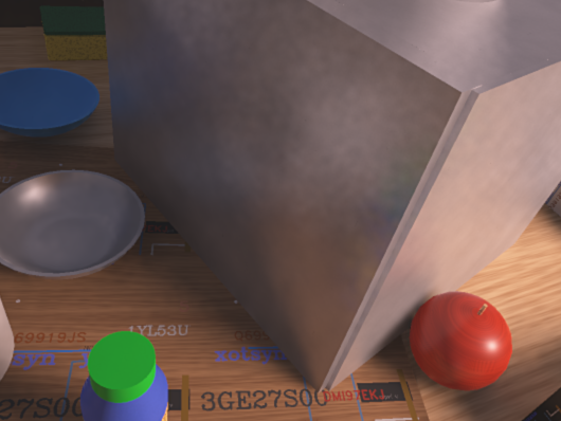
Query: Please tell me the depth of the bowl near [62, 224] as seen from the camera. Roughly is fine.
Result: Estimated at 42 cm.
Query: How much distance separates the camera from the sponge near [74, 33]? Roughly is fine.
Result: The camera is 60 cm from the sponge near [74, 33].
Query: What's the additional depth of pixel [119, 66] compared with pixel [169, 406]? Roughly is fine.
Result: About 9 cm.
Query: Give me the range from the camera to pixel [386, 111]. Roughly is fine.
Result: 22 cm.
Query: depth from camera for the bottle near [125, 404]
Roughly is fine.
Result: Roughly 23 cm from the viewpoint.
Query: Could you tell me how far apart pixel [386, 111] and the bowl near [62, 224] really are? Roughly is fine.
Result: It comes to 31 cm.
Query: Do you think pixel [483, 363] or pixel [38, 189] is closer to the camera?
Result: Pixel [483, 363].
